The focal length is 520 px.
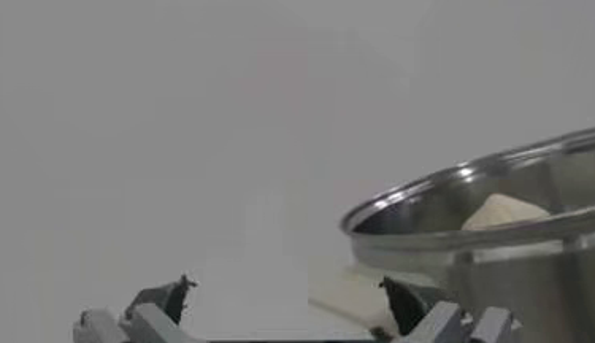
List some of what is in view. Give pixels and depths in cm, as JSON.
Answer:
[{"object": "steamer wall", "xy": [591, 272], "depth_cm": 22.8}]

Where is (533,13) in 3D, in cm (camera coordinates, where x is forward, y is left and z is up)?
(77.4, -33.9, 22.8)

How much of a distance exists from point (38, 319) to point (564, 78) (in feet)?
2.532

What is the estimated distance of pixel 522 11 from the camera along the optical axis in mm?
768

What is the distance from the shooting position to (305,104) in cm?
65.1

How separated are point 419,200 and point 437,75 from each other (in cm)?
31.4

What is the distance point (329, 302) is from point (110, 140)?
14.99 inches

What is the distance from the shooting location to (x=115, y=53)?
57.7 cm

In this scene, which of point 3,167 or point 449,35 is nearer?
point 3,167

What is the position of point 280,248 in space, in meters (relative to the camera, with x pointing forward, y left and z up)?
(0.639, 0.023, -0.094)

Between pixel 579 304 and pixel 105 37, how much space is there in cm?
52.4

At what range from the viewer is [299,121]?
64.9 centimetres

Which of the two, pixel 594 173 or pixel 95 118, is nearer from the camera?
pixel 594 173

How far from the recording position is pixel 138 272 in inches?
23.02

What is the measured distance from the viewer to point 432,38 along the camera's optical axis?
0.714 metres

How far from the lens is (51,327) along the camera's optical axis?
55.4cm

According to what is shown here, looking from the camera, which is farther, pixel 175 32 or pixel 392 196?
pixel 175 32

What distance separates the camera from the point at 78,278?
1.849ft
